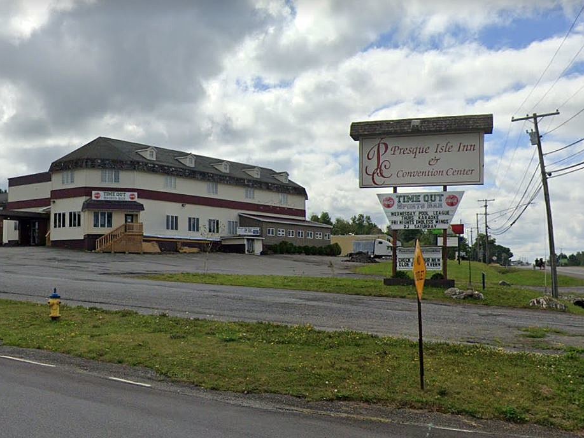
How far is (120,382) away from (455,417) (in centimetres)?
460

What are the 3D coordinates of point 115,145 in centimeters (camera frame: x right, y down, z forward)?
(-1655, -690, 5898)

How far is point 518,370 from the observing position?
9.37 meters

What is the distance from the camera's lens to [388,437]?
6.79m

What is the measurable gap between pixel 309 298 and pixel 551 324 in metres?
7.16

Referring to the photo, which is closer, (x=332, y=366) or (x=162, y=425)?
(x=162, y=425)

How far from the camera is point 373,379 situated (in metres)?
8.89

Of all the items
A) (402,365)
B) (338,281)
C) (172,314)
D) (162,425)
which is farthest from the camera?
(338,281)

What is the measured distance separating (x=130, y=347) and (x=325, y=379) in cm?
381

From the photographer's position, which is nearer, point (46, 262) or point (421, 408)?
point (421, 408)

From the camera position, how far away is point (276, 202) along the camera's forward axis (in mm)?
73104

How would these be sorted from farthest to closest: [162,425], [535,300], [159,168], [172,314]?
1. [159,168]
2. [535,300]
3. [172,314]
4. [162,425]

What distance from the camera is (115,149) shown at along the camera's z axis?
57.3m

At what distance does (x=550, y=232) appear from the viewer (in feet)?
110

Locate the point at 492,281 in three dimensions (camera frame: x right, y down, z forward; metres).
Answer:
(12.24, 3.79, 39.06)

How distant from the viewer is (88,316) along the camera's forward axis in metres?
14.2

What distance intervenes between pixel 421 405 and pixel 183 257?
42.4 meters

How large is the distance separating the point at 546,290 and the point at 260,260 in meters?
23.7

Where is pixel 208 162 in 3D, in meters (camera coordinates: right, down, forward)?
(-9.01, -6.08, 68.14)

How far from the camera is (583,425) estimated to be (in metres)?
7.47

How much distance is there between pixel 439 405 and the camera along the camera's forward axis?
7.98 m

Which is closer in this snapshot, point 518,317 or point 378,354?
point 378,354

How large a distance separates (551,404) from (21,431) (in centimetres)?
623
